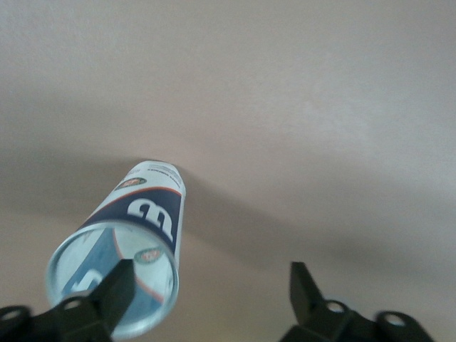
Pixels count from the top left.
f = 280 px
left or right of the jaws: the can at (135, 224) left
